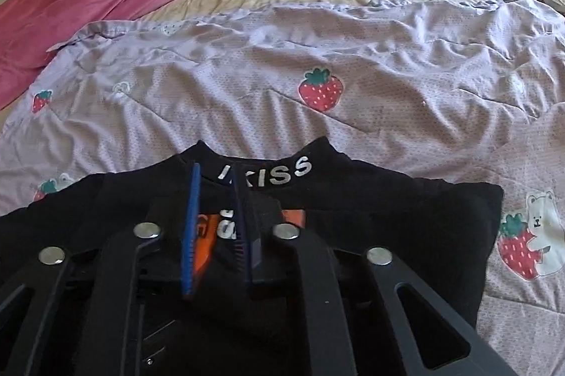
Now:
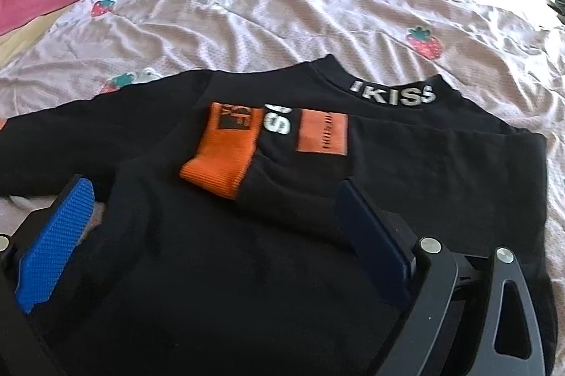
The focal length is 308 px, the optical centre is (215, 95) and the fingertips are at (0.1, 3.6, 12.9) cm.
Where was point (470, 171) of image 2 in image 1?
[342, 264]
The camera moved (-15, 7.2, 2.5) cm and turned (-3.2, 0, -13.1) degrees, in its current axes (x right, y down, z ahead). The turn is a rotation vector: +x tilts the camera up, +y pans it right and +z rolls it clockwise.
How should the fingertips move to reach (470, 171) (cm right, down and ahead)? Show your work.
Match in image 1: (342, 264)
Lens distortion: too large to triangulate
Depth by eye ≈ 19.4 cm
Right of the camera ≈ 22.4 cm
Down from the camera ≈ 6.6 cm
Offset = (right, down, depth) - fingertips = (22.4, 6.6, 19.4) - (0.1, 3.6, 12.9) = (22.3, 3.0, 6.5) cm
Between the fingers? no
